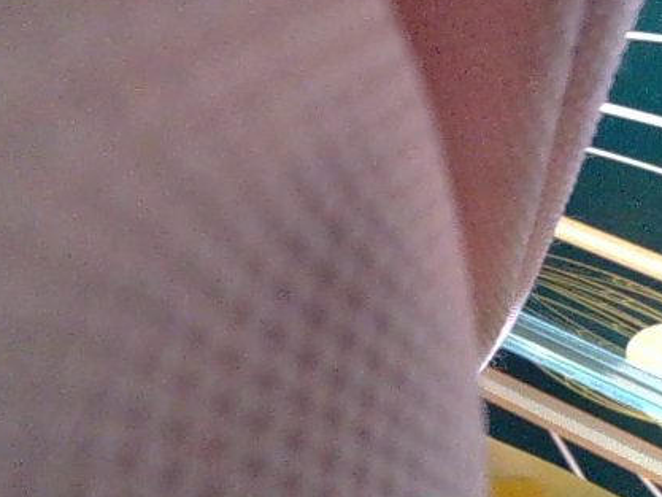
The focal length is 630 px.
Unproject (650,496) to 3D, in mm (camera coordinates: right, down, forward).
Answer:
(395, 306, 771)

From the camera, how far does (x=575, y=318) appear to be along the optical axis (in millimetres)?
796

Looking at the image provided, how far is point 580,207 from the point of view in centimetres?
60.3

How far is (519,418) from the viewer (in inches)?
32.60

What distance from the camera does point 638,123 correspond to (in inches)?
18.81

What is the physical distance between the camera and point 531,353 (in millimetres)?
851

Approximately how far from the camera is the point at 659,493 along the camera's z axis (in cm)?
77.0

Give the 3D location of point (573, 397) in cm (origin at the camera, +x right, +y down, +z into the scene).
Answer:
(32.4, 19.9, 83.3)

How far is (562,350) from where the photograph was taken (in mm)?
838

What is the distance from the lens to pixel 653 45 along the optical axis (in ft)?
1.360

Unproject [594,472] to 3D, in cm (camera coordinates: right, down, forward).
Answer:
(33.3, 28.2, 79.1)

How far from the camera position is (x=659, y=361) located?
30.28 inches
